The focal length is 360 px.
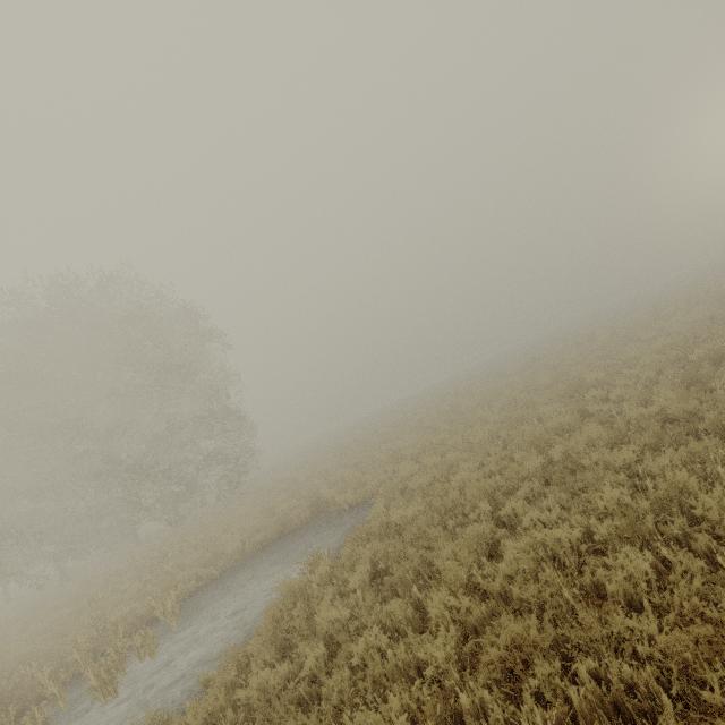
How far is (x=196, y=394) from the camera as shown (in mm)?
23109

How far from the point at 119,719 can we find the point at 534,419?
11.7 m

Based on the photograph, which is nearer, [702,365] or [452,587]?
[452,587]

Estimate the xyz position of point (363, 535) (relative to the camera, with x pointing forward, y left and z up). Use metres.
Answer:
(7.56, -0.01, -3.60)

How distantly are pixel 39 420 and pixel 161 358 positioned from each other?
22.2 ft

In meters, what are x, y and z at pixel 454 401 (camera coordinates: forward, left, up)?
(23.58, -6.01, -2.54)

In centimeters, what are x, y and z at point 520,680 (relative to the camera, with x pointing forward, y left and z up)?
(342, -149, -300)

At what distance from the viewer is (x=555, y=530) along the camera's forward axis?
484cm

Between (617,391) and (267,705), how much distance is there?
33.5 ft

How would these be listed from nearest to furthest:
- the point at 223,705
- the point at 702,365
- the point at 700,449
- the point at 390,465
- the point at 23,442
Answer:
the point at 223,705, the point at 700,449, the point at 702,365, the point at 390,465, the point at 23,442

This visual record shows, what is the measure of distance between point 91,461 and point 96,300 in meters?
11.1

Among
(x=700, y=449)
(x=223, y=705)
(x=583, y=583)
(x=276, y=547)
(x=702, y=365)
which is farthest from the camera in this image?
(x=276, y=547)

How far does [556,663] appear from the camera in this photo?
3318 mm

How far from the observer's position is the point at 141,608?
36.4 ft

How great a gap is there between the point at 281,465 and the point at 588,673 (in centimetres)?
3309

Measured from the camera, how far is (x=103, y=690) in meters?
6.89

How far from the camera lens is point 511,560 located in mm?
5227

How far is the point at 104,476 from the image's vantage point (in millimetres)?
19453

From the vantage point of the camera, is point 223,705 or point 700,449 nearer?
point 223,705

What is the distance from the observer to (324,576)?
23.1 ft

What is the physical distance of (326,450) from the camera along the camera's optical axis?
1179 inches

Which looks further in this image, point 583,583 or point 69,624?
point 69,624
